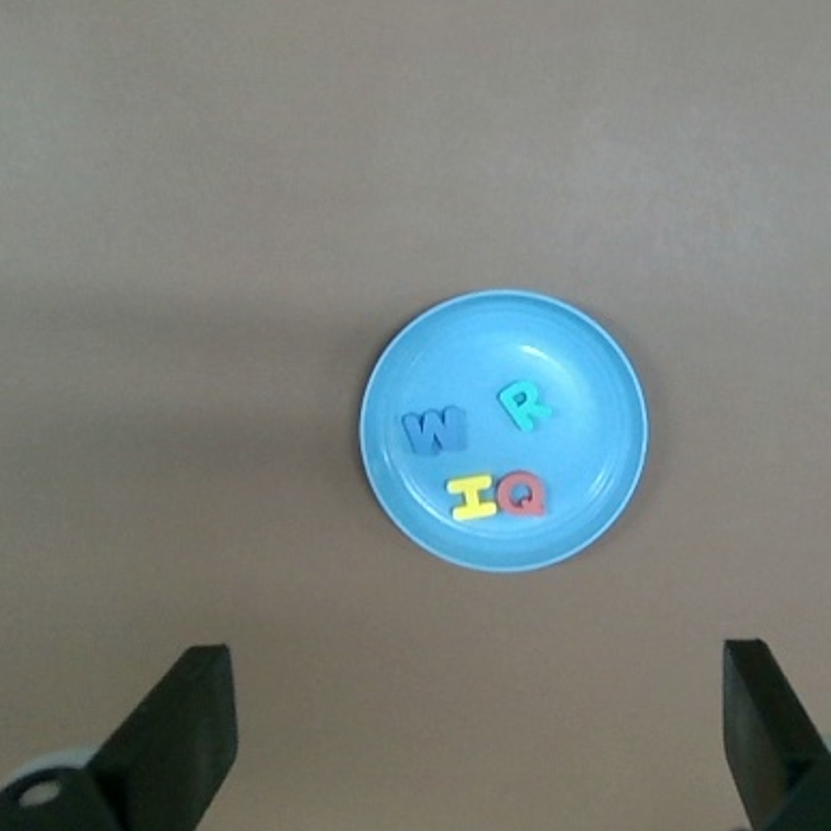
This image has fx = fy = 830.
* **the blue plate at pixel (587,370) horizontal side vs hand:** right
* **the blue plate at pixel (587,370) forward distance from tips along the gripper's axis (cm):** 43
